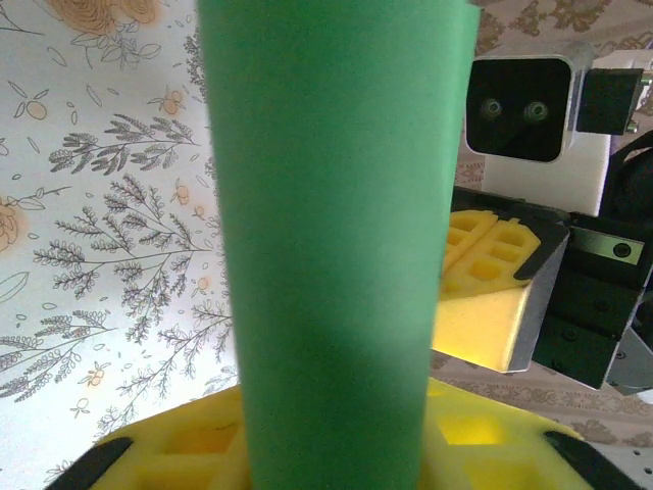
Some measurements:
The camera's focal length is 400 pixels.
depth separation point (301,292) to point (50,421) (inches): 6
real distance point (104,124) to point (50,421) (inches): 7
distance between point (479,440) and point (56,89) (inches): 10
depth at point (302,342) (inches): 2
point (479,440) compared to point (104,124), nearer: point (479,440)
measured depth of point (629,252) (inches): 6
